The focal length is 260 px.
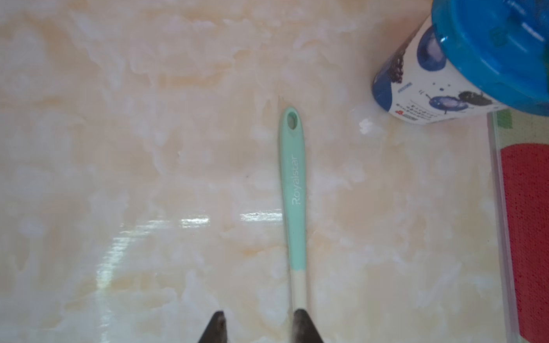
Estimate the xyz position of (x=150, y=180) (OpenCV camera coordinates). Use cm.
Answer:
(-9.3, 0.6, 18.9)

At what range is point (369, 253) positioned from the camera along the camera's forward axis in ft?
0.715

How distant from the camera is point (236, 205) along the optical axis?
7.86 inches

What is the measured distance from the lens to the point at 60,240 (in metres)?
0.173

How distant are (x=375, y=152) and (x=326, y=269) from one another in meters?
0.099

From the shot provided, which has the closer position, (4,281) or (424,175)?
(4,281)

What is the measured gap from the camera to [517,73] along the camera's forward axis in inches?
5.32

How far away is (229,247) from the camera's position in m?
0.196

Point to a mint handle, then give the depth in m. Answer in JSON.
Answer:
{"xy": [294, 177], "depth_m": 0.207}

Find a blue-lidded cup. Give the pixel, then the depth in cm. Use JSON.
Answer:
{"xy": [489, 52], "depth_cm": 13.4}

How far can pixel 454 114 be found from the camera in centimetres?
19.4

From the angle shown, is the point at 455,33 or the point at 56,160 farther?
the point at 56,160

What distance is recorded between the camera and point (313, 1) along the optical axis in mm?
227

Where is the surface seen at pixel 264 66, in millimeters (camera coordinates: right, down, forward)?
(-9, -79, 214)

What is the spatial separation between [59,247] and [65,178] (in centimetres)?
4.5

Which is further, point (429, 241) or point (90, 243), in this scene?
point (429, 241)

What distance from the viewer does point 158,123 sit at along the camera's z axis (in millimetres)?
193

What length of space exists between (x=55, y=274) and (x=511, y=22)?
299mm

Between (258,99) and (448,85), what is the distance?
0.412ft
